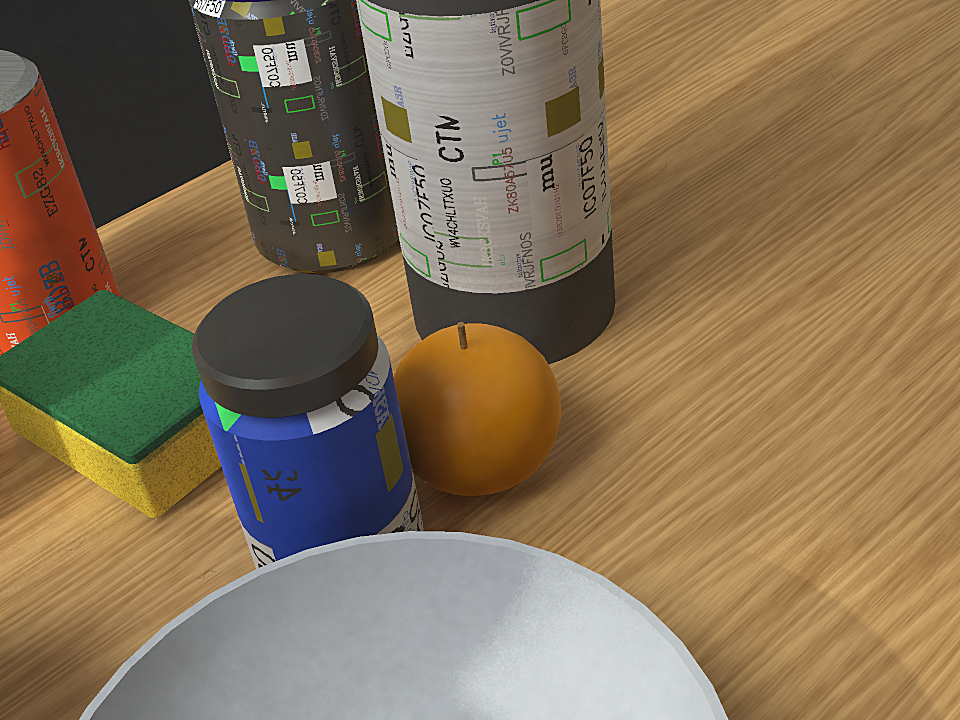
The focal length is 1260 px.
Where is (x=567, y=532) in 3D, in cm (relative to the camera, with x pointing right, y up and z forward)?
(3.1, -6.1, 44.3)

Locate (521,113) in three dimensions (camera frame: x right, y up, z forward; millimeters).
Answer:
(15, 86, 441)

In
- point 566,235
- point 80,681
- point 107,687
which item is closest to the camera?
point 107,687

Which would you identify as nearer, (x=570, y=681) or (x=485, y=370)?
(x=570, y=681)

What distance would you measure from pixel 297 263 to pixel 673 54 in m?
0.270

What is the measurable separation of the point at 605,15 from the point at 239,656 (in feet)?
1.657

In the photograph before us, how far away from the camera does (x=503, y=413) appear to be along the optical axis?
42.5cm

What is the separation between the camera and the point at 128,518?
18.61 inches

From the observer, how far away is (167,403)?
467mm

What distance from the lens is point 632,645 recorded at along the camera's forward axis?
358 mm

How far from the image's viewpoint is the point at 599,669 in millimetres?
366

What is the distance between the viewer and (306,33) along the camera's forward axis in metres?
0.503

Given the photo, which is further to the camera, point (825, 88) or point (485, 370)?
point (825, 88)

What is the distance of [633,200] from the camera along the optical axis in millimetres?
601

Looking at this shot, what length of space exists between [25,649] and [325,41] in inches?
10.18

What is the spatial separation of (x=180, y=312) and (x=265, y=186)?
0.072 metres

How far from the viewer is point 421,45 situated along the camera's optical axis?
0.427 meters
